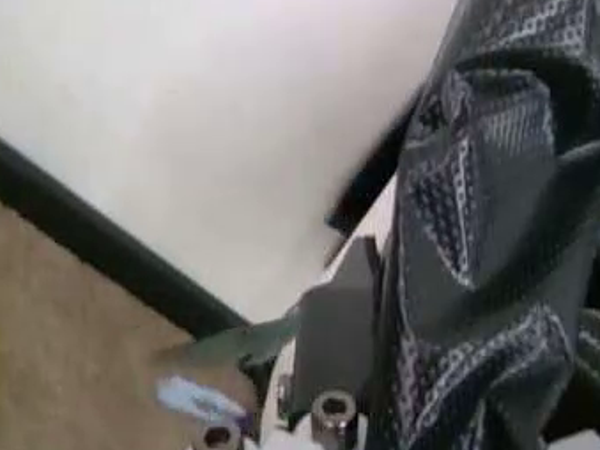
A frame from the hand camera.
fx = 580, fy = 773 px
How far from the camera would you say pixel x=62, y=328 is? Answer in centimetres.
50.5 cm.

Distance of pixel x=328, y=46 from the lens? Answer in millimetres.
Pixel x=328, y=46 sits about 407 mm away.

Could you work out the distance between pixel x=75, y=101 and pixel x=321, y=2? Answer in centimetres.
approx 20.0 cm

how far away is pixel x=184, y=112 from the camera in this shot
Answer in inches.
Maybe 17.7 in.

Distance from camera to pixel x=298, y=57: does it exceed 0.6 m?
No

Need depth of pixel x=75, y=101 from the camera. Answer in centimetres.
Approximately 45.3 cm.

